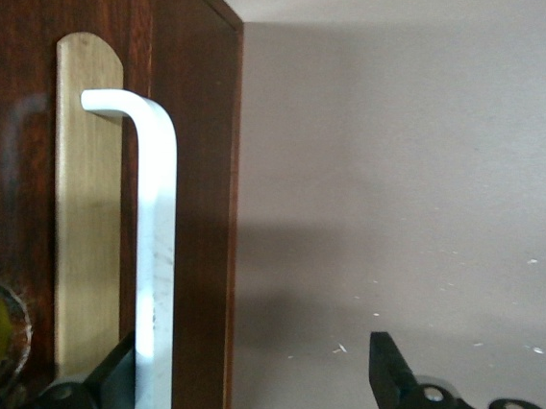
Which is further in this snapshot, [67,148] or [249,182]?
[249,182]

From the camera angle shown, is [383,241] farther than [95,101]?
Yes

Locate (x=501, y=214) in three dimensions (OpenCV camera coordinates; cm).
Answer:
(14.1, 0.6, 22.4)

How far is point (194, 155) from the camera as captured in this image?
0.218 metres

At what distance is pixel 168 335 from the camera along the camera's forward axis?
13.5 cm

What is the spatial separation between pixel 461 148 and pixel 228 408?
252mm

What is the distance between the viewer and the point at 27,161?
0.403 ft

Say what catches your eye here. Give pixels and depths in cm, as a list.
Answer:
- drawer [88, 217]: 14.2 cm

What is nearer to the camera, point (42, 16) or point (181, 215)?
point (42, 16)

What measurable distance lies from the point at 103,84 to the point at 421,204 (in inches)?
7.60

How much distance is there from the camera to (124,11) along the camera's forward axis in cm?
15.9

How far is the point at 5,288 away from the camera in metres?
0.119

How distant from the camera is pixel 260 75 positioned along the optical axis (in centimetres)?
27.6

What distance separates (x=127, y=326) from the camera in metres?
0.161

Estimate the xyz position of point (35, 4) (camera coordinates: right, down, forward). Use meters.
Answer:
(-0.077, -0.065, 0.123)

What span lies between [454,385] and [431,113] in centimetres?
17.7

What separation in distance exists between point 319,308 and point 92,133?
18.9cm

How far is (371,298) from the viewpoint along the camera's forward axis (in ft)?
0.828
